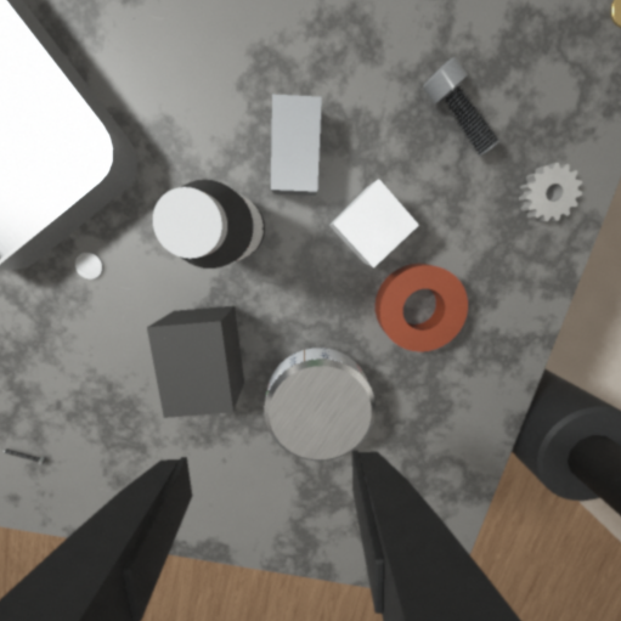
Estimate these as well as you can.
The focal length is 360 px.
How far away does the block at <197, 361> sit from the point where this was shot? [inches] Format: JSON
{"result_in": 9.4}
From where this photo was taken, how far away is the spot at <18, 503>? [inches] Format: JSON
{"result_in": 12.5}
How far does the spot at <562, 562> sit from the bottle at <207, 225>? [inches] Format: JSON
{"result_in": 65.6}
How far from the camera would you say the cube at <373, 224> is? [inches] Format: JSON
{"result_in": 9.3}
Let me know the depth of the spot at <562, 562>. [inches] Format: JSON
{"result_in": 48.4}
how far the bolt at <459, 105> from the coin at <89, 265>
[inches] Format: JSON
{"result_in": 11.3}
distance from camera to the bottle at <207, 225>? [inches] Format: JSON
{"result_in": 6.3}
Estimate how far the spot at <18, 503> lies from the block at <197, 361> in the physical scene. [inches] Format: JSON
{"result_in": 9.7}
